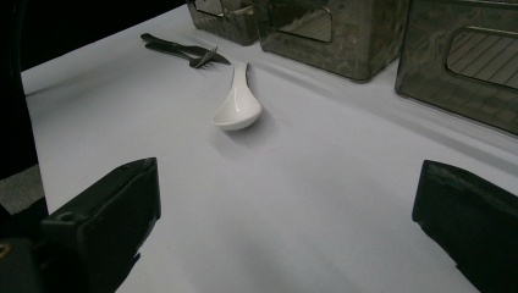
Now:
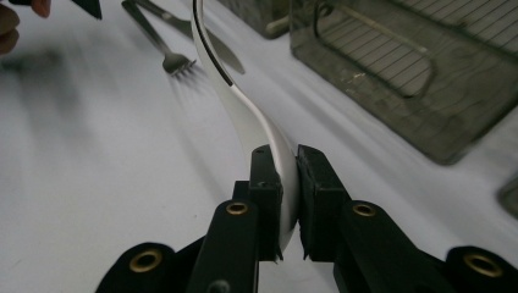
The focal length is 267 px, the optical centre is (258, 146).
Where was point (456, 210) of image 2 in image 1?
[371, 102]
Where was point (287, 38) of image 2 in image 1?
[258, 42]
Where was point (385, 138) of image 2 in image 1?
[325, 78]
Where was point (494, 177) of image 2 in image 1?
[394, 84]
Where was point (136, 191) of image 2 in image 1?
[160, 132]
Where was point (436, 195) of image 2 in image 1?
[359, 98]
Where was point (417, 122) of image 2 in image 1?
[339, 59]
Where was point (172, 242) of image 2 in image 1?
[188, 150]
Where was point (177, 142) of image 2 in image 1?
[187, 104]
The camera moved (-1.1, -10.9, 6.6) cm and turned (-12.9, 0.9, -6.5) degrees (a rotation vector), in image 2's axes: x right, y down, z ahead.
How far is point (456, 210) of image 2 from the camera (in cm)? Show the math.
Match in image 1: (371, 102)
Lens distortion: small
Corrected for the turn = (371, 102) rotated by (12.9, -0.9, 6.5) degrees = (381, 51)
Parallax in y = 51 - 210 = -159 px
Pixels from centre = 51 - 146 = -95 px
Depth = (focal length × move down - pixels from centre × move ahead) / parallax = (267 × (-10.9) - (-95) × 6.6) / (-159) = (-2910.3 - (-627)) / (-159) = -2283.3 / (-159) = 14.4 cm
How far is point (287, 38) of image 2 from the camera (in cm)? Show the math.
Match in image 1: (258, 42)
Lens distortion: small
Corrected for the turn = (258, 42) rotated by (12.9, -0.9, 6.5) degrees = (270, -35)
Parallax in y = -35 - 38 = -73 px
Pixels from centre = -35 - 146 = -181 px
Depth = (focal length × move down - pixels from centre × move ahead) / parallax = (267 × (-10.9) - (-181) × 6.6) / (-73) = (-2910.3 - (-1194.6)) / (-73) = -1715.7 / (-73) = 23.5 cm
